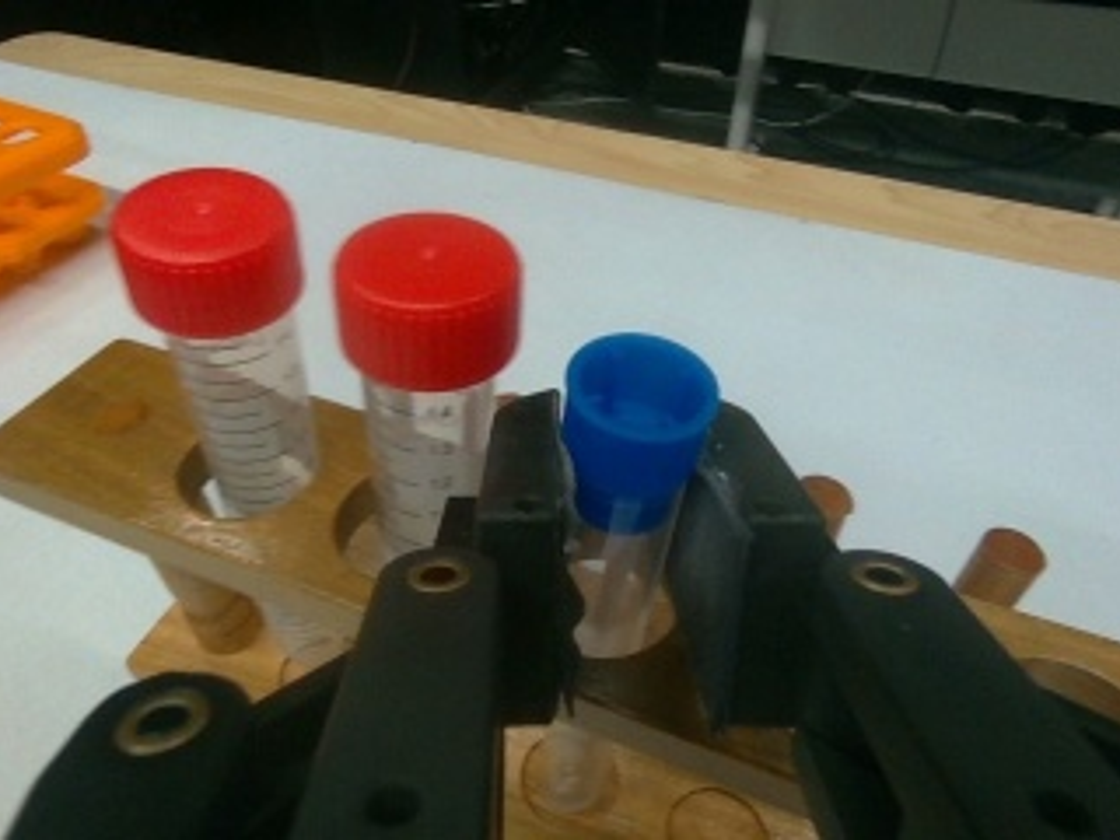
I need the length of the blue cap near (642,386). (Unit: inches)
0.8 inches.
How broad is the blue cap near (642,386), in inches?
0.5 inches.
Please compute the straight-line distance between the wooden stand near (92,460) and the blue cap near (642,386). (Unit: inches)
3.7 inches.
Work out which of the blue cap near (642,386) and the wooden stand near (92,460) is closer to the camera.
The blue cap.
